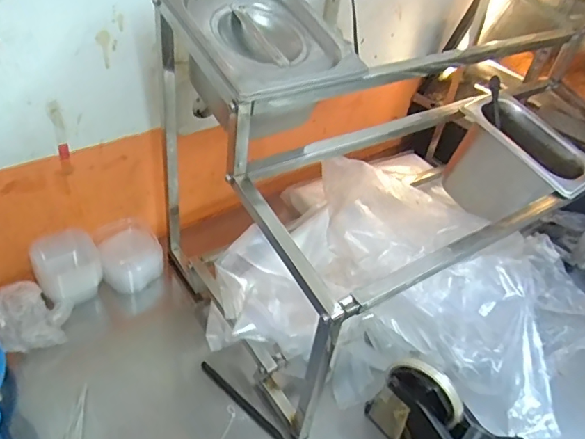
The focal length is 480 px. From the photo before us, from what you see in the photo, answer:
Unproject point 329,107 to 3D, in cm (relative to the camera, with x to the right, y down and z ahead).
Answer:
(6.7, -21.2, 91.3)

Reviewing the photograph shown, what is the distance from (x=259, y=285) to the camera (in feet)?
2.057

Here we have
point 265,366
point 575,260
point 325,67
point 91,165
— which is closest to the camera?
point 325,67

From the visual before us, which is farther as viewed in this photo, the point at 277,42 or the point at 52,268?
the point at 52,268

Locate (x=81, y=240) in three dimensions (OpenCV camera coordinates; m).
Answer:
(-0.294, 0.029, 0.659)

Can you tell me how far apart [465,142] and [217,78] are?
41.9cm

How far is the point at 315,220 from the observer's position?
75.6 centimetres

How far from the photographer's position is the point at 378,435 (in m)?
0.586

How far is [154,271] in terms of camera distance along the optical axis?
2.354ft

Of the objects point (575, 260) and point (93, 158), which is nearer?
point (93, 158)

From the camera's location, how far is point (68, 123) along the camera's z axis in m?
0.572

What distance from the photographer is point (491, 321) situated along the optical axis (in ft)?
2.166

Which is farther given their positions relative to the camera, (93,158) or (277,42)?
(93,158)

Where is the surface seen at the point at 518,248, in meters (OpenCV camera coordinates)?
(0.331, 0.041, 0.733)

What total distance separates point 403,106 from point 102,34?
0.679m

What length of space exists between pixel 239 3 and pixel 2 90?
271 millimetres

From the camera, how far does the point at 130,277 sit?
2.226 feet

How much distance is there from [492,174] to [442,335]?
0.847ft

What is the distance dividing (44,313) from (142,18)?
0.387 m

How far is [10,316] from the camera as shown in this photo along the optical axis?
1.828 ft

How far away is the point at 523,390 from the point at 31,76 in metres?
0.702

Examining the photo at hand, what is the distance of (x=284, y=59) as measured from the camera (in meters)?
0.484

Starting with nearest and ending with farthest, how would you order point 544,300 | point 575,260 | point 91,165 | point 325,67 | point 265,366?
point 325,67
point 265,366
point 91,165
point 544,300
point 575,260
